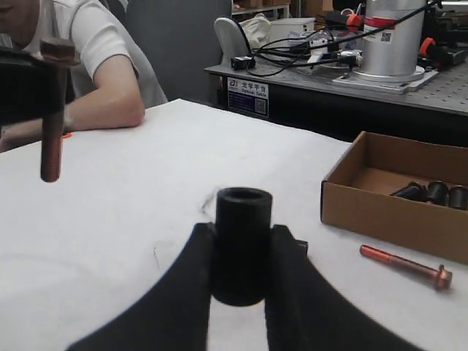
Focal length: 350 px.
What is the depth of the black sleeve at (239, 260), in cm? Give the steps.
Actual span ≈ 3.4 cm
Edges: (237, 305), (243, 187)
Apparent span = √((243 − 237)² + (305 − 187)²) = 118 px
Distance from the camera = focal length × actual span / apparent span = 350 × 3.4 / 118 = 10.1 cm
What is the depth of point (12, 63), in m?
0.147
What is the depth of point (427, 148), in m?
0.419
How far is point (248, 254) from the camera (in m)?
0.101
